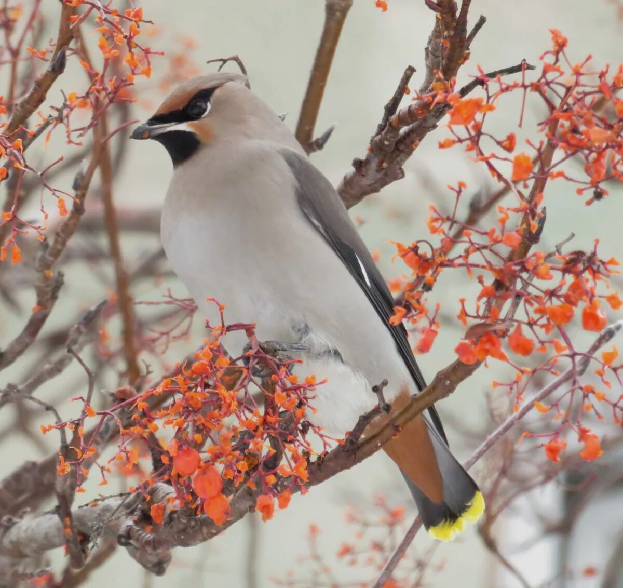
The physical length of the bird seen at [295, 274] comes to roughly 18.5 cm.
